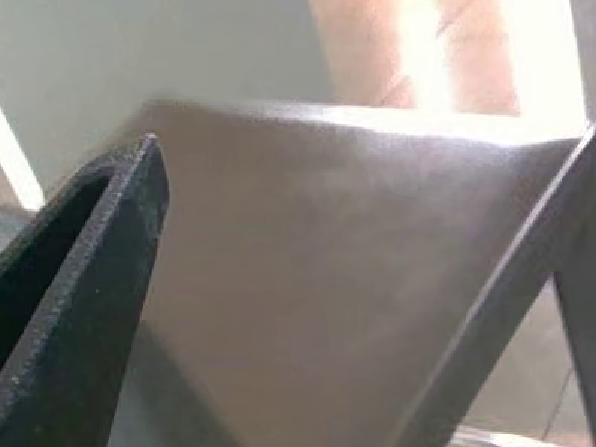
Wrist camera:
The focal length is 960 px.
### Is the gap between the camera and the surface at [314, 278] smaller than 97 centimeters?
yes

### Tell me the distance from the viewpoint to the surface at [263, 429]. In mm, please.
approximately 490 millimeters

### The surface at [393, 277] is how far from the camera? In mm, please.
approximately 554 millimeters

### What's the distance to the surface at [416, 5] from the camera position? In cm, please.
approximately 227.5 centimeters

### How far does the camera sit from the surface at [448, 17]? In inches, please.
approximately 85.8 inches

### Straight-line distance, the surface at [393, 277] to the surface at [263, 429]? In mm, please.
approximately 118 millimeters

